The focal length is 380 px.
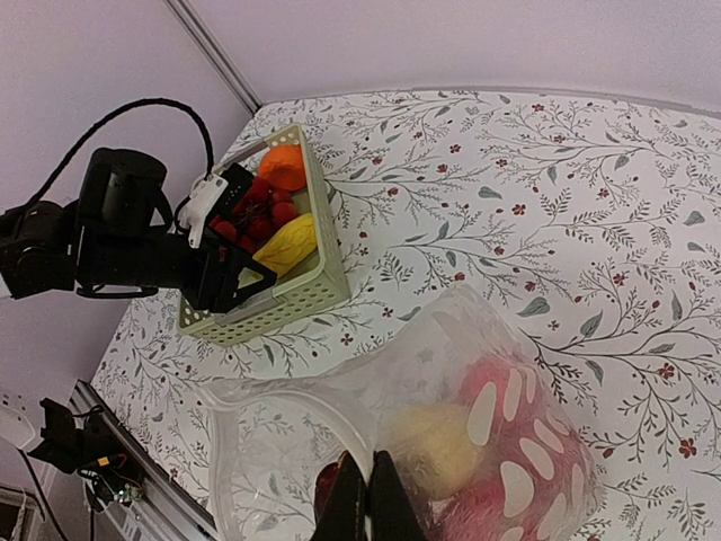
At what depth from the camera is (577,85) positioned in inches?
18.70

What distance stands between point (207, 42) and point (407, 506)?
89.5 centimetres

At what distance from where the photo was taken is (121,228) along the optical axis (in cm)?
27.9

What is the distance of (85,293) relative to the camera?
29.7 cm

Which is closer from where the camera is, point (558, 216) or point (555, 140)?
point (558, 216)

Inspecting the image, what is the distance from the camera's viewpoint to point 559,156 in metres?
0.434

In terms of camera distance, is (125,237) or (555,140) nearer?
(125,237)

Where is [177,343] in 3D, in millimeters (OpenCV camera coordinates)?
(-281, 113, 531)

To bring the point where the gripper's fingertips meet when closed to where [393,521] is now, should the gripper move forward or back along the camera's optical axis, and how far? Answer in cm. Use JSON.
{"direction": "back", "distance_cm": 3.2}

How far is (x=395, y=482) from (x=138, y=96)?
0.808 m

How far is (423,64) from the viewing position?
0.584 meters

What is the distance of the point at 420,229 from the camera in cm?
46.1

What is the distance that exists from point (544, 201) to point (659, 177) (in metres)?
0.158

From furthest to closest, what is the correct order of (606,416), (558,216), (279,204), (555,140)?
(279,204), (555,140), (558,216), (606,416)

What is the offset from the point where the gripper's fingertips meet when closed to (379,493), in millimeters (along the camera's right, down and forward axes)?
(2, -5, -22)

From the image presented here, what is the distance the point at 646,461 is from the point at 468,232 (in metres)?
0.309

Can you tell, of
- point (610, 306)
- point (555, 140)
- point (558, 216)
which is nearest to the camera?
point (610, 306)

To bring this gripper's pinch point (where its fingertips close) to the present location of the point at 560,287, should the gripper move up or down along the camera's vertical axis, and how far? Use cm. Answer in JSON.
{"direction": "up", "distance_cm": 3.3}

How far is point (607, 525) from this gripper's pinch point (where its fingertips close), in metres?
0.296

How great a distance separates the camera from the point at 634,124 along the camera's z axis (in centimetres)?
40.8

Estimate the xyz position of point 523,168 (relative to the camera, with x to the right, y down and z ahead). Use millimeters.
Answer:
(203, -126, 445)

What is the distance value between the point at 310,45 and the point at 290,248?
437 mm

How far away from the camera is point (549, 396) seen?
0.984ft

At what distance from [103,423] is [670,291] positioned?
2.614 ft

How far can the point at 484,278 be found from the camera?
1.296 feet

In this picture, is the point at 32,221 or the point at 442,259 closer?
the point at 32,221

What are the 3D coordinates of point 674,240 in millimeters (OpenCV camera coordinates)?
(338, -30, 320)
